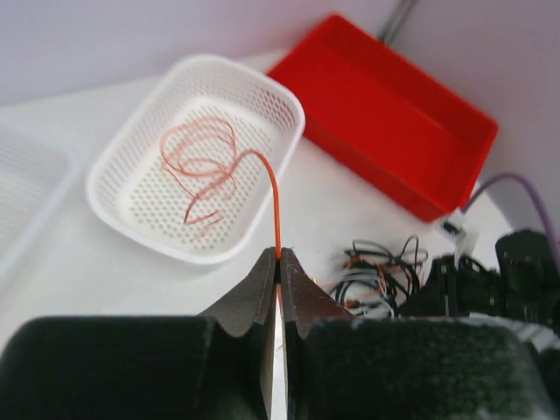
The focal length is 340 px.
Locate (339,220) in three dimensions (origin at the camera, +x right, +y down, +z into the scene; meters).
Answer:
(0.106, 0.008, 0.628)

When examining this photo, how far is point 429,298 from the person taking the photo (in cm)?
47.6

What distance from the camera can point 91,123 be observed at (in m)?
0.589

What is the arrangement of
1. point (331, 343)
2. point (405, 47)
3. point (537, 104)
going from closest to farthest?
1. point (331, 343)
2. point (537, 104)
3. point (405, 47)

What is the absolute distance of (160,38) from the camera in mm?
597

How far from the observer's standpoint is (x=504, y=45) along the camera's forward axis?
681mm

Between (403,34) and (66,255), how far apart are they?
0.896m

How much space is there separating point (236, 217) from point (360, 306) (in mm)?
254

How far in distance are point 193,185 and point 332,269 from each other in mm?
277

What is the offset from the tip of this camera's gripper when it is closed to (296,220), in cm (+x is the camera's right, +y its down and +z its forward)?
(2.7, -0.8, 45.7)

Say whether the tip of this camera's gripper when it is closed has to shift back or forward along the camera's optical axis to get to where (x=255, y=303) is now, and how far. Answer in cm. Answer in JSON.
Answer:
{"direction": "back", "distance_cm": 6.3}

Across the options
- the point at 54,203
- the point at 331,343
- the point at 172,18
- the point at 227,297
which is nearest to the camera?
the point at 331,343

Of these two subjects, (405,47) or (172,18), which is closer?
(172,18)

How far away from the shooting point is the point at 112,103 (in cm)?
61.3

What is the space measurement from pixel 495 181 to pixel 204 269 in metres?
0.676

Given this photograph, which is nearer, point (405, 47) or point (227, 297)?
point (227, 297)

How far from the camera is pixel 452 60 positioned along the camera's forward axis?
782 millimetres

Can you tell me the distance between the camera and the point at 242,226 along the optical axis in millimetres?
552

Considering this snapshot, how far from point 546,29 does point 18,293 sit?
3.145 feet

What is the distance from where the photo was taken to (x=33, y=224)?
0.408m

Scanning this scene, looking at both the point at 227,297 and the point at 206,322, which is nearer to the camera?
the point at 206,322

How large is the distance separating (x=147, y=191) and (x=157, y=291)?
166 millimetres

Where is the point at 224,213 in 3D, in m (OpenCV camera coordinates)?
(-0.096, -0.003, 0.575)

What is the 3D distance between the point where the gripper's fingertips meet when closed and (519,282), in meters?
0.367

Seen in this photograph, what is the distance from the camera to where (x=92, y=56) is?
56.2cm

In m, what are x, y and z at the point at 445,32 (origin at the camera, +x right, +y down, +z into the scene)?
(0.373, -0.416, 0.773)

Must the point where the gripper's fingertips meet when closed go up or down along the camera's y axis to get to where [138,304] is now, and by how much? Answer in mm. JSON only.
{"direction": "down", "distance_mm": 112}
